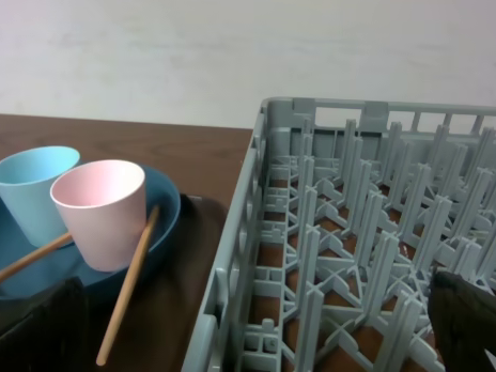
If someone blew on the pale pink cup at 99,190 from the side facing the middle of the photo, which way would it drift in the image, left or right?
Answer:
left
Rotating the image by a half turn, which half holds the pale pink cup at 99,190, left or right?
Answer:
right
